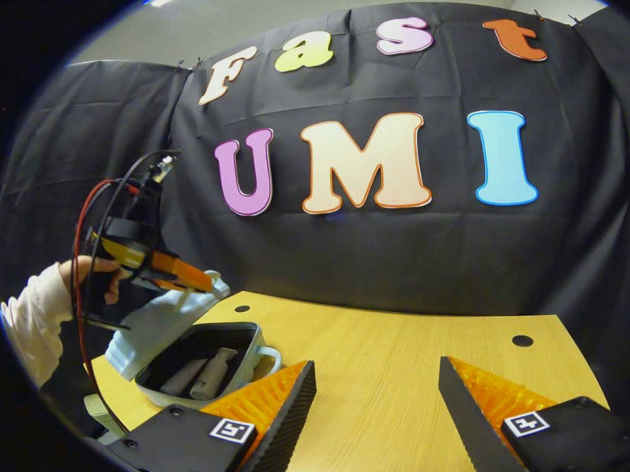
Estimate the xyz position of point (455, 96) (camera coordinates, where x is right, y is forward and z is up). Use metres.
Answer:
(0.378, 0.581, 0.486)

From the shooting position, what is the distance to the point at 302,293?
891mm

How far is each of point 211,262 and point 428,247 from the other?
884mm

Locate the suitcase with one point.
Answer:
(203, 368)

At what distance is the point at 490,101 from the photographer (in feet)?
1.74

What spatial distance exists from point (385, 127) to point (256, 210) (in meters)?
0.51

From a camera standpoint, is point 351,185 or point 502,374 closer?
point 502,374

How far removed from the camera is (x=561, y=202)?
447mm

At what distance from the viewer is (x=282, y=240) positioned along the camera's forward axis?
2.824 ft

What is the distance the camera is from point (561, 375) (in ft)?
0.87

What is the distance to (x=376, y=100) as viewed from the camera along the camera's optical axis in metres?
0.69

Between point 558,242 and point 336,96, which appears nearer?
point 558,242

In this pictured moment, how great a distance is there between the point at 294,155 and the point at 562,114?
2.808 ft

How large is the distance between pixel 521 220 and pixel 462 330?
375mm

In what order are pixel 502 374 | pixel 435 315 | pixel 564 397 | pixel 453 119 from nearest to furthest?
1. pixel 564 397
2. pixel 502 374
3. pixel 453 119
4. pixel 435 315

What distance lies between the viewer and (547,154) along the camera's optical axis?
0.45 m

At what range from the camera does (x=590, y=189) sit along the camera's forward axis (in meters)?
0.40

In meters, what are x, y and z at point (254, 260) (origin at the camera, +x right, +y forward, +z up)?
(-0.227, 0.944, -0.101)
